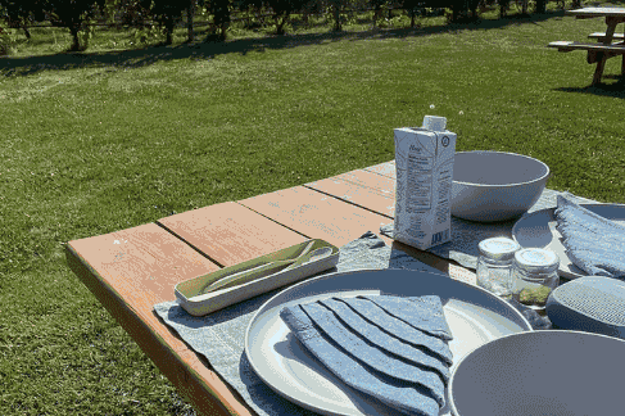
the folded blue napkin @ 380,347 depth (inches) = 26
